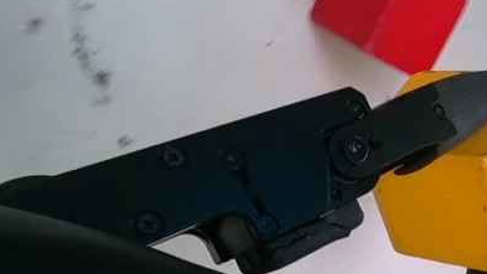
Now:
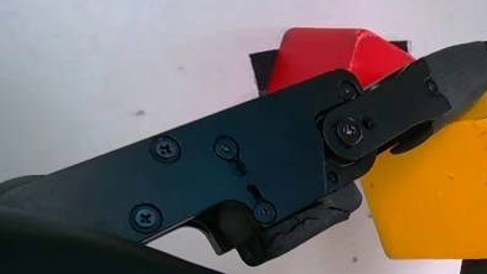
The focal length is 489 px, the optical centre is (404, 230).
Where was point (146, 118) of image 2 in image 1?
out of view
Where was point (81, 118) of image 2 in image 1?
out of view
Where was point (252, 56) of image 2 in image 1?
out of view
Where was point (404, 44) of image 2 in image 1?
out of view
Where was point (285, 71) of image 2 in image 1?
out of view
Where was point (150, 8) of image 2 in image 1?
out of view
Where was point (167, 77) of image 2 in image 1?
out of view
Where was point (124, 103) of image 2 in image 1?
out of view
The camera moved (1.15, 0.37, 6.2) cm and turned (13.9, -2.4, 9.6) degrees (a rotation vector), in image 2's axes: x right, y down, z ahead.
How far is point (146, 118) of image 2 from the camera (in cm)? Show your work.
Match in image 1: out of view, so can't triangulate
Depth ≈ 16.9 cm
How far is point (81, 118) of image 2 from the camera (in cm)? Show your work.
Match in image 1: out of view, so can't triangulate
Depth ≈ 15.6 cm
